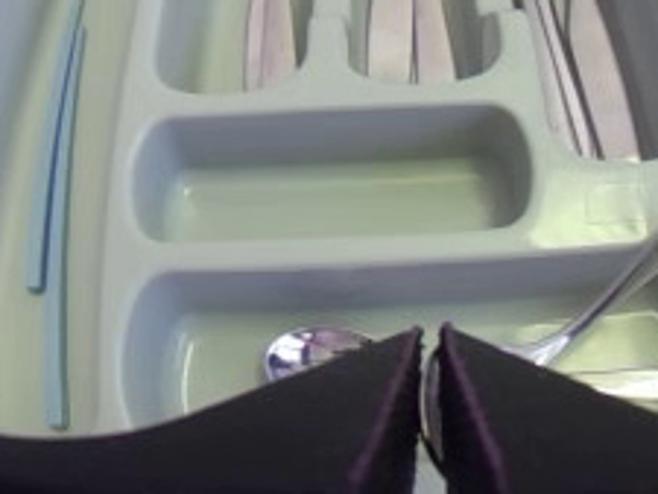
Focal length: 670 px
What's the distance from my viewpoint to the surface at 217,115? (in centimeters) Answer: It's about 21.0 centimeters away.
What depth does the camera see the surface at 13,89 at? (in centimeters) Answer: Roughly 26.3 centimeters.
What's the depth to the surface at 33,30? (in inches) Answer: About 10.9 inches from the camera.
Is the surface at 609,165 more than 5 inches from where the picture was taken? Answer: yes
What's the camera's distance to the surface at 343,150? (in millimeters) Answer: About 226 millimeters from the camera.
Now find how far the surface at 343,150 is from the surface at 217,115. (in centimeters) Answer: That's roughly 4.5 centimeters.
